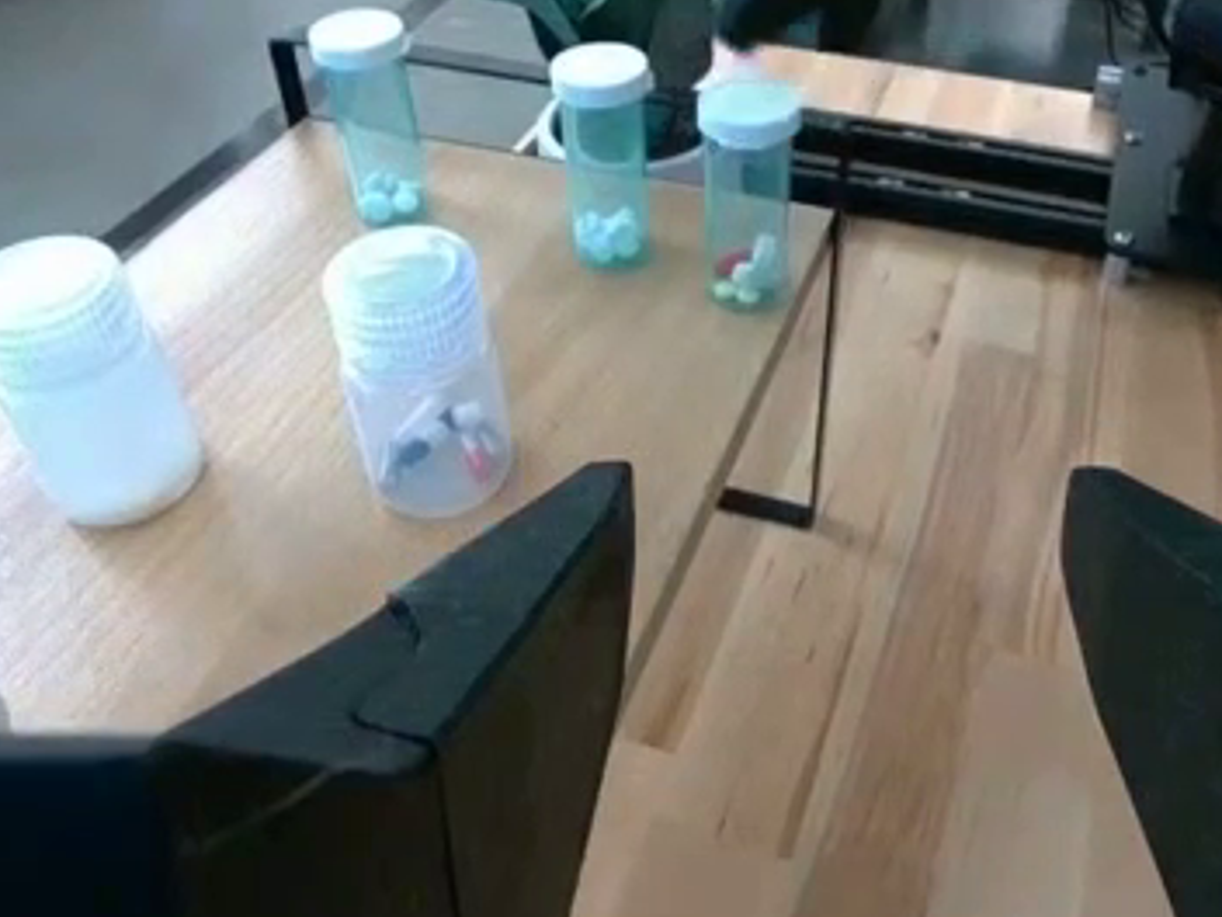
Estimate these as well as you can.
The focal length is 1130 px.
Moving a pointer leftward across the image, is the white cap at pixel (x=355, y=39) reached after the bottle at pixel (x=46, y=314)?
no
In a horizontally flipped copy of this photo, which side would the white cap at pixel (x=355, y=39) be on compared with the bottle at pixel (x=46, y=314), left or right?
left
